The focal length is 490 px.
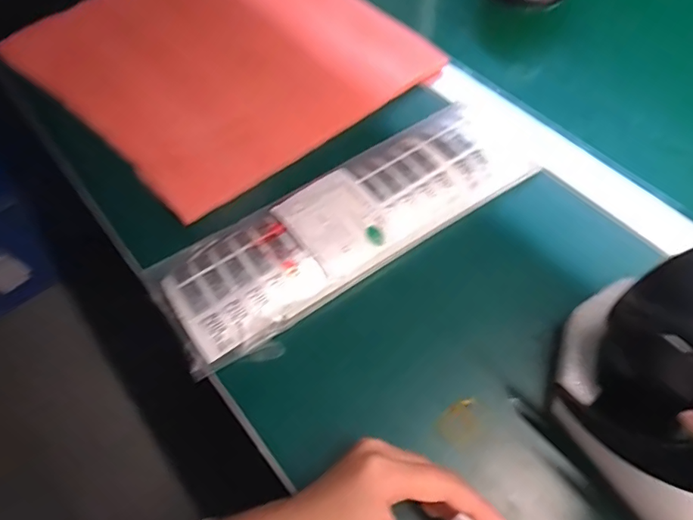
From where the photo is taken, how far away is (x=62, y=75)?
0.74m

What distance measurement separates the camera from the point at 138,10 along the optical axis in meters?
0.71

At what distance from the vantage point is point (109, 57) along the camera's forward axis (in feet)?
2.48

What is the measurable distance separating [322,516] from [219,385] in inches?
5.58

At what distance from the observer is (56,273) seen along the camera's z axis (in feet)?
4.15

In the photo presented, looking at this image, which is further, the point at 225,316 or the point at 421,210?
the point at 421,210

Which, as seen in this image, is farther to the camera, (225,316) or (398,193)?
(398,193)

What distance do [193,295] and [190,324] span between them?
0.02 meters

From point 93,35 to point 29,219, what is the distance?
0.58m

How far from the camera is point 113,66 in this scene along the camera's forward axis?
0.79m

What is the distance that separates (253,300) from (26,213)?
3.091ft

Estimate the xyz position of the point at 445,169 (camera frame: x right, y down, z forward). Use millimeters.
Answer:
(90, -81, 437)

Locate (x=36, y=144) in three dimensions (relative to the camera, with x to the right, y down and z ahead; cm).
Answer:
(-56.7, -21.2, 93.7)

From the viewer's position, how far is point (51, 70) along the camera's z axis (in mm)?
716

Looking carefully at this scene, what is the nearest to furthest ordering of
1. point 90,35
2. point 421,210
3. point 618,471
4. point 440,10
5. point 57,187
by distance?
1. point 618,471
2. point 421,210
3. point 90,35
4. point 57,187
5. point 440,10

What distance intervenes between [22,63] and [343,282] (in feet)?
1.91

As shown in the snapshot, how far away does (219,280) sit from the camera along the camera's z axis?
1.313 feet

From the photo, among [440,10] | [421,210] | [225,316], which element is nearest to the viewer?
[225,316]

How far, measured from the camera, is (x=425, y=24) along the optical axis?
1.24m

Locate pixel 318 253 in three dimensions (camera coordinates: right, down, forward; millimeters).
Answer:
(-22, -5, 406)

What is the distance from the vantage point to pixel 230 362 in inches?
15.14

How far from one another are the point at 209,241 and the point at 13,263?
974mm

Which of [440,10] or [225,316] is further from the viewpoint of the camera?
[440,10]
